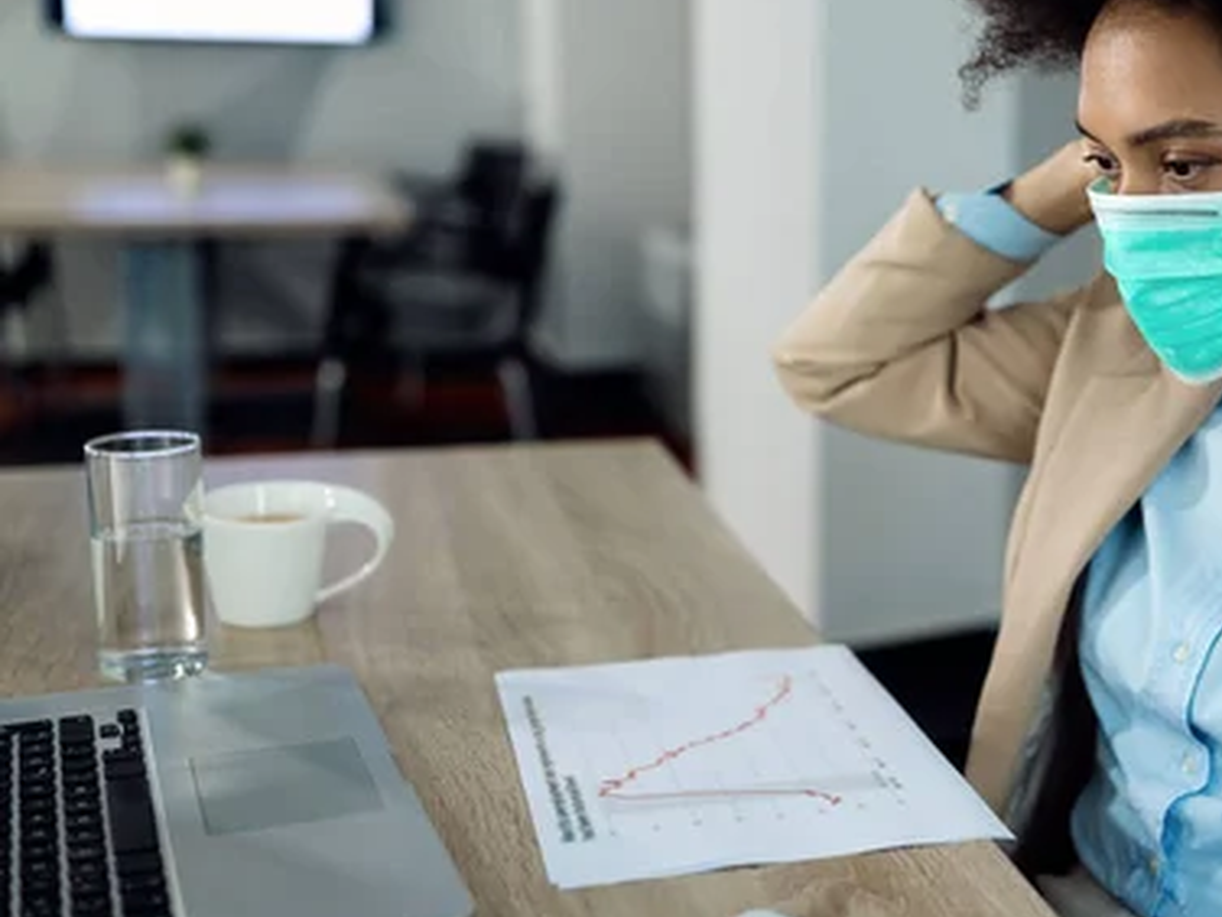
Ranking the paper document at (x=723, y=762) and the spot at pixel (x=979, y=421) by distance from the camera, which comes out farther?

My answer is the spot at pixel (x=979, y=421).

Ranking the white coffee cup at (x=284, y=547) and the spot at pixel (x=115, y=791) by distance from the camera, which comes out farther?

My answer is the white coffee cup at (x=284, y=547).

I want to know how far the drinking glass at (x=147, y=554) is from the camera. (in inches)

58.5 inches or so.

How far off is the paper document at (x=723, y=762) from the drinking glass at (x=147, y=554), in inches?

14.1 inches

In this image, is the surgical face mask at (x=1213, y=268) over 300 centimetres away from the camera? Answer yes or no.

No.

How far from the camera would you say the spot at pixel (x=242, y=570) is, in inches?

Looks like 61.1 inches.

